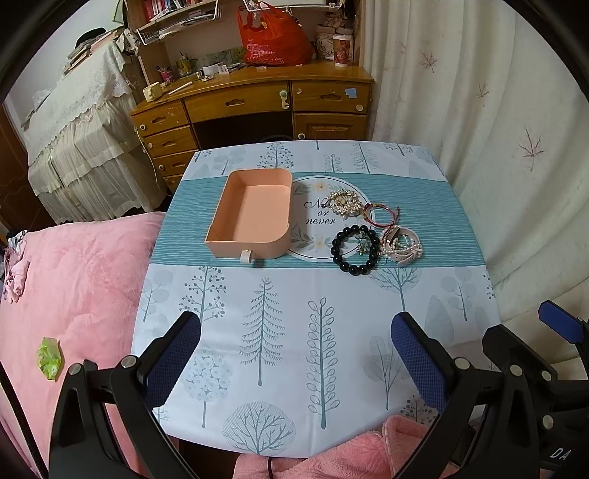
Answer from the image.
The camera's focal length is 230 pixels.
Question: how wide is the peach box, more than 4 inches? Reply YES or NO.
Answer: YES

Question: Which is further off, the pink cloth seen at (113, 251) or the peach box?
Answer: pink cloth

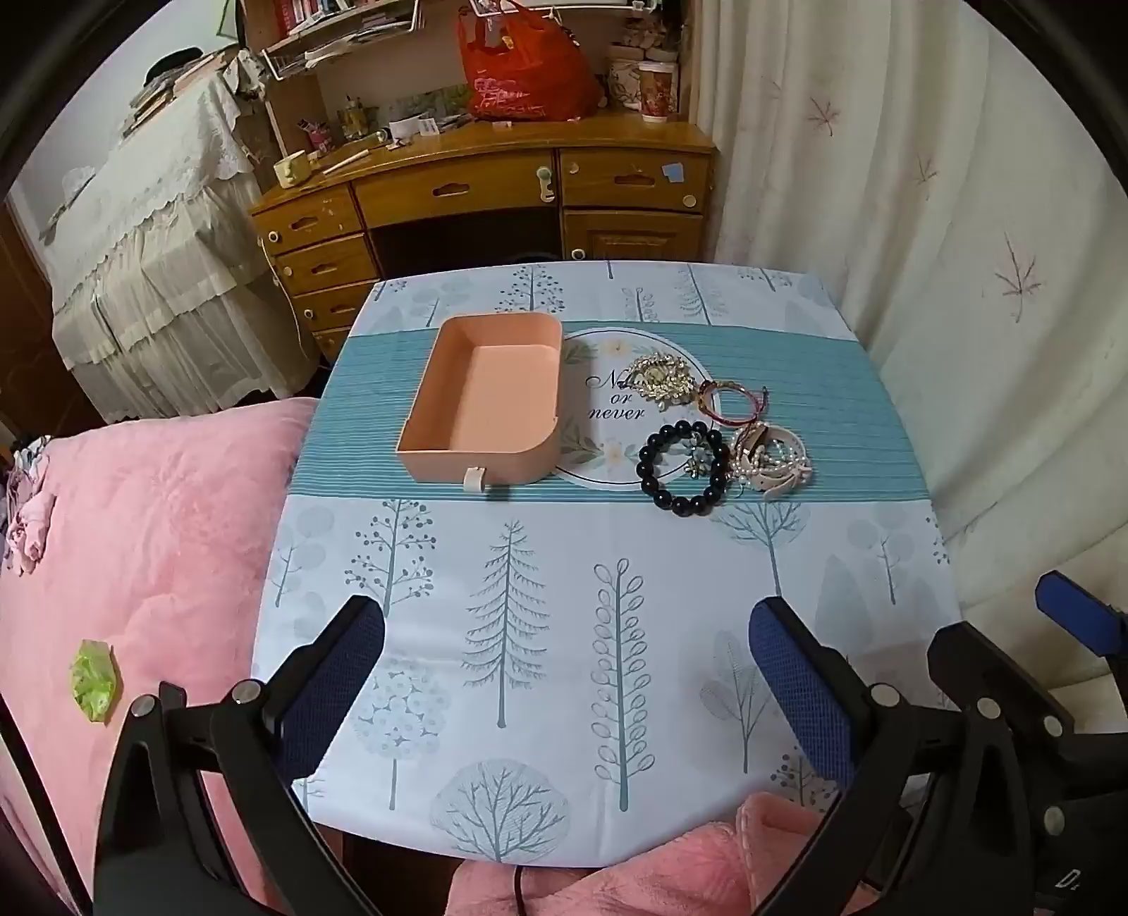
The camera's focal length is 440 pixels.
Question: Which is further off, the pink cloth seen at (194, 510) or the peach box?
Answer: pink cloth

